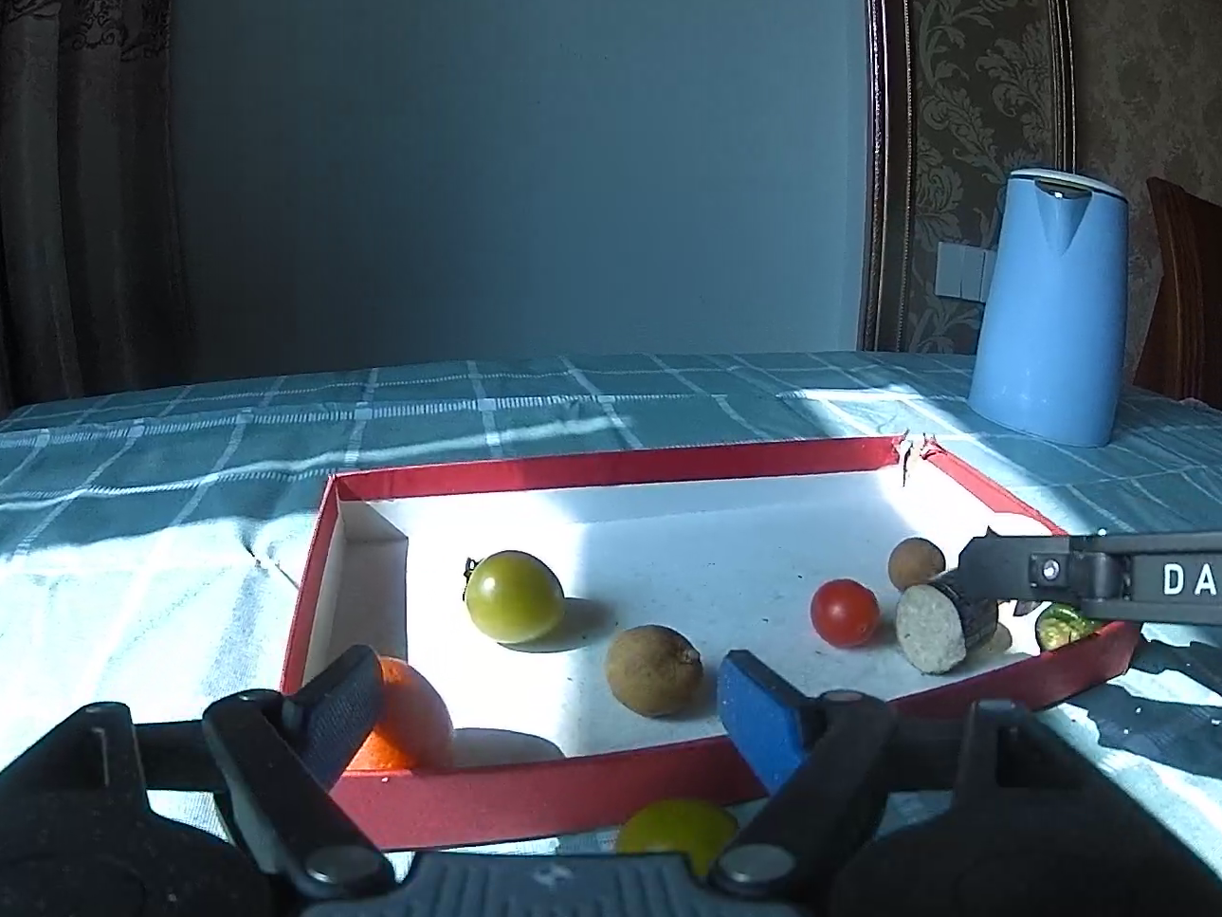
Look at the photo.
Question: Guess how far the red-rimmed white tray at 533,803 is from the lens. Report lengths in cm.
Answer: 16.3 cm

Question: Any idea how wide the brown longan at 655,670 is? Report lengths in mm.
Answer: 31 mm

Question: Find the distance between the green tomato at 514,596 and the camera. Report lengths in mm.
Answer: 242 mm

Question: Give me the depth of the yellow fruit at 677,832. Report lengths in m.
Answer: 0.143 m

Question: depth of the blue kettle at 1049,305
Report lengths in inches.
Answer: 18.6 in

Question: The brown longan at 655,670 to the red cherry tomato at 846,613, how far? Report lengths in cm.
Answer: 8.4 cm

